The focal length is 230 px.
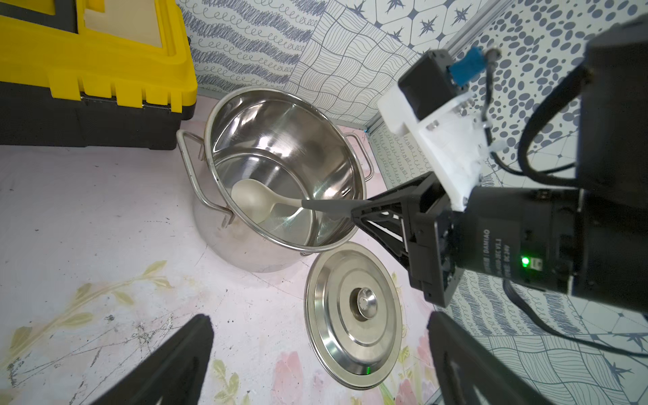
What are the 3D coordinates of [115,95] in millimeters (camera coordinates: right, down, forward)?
(-240, -113, 266)

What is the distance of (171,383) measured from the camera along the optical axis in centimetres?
7.2

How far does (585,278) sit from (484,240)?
1.68 inches

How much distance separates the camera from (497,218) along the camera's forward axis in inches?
5.29

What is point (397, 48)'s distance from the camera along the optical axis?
60.0 centimetres

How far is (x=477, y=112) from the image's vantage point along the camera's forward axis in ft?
0.454

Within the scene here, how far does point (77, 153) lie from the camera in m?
0.336

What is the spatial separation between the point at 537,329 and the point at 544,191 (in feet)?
2.009

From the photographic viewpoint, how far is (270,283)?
1.357ft

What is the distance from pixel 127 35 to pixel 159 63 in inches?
1.65

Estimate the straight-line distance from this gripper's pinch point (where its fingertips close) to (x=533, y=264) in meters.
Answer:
0.122

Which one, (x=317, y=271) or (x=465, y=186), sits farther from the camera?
(x=317, y=271)

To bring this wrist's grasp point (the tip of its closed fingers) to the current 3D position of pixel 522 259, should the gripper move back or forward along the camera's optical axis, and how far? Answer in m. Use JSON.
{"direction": "forward", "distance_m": 0.032}

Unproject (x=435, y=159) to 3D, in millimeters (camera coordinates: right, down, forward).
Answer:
(75, -23, 147)

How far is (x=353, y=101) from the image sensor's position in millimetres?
729

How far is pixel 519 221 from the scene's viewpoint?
12.7 cm

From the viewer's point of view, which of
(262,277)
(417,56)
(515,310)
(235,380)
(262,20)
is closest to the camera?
(235,380)

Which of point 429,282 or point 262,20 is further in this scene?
point 262,20

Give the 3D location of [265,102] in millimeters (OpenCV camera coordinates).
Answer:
(-92, -152, 386)

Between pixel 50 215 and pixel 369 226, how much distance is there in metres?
0.405

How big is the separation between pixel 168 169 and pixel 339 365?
1.474 ft

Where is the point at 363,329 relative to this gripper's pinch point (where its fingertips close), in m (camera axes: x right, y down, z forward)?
(0.089, 0.201, 0.367)

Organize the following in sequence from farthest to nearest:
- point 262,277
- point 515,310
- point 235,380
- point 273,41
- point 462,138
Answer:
point 515,310
point 273,41
point 262,277
point 235,380
point 462,138

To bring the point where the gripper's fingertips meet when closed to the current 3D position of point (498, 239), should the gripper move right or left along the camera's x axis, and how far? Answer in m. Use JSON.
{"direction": "right", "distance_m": 0.105}

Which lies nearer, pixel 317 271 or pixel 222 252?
pixel 222 252

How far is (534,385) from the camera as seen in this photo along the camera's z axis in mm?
529

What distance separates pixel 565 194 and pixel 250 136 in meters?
0.441
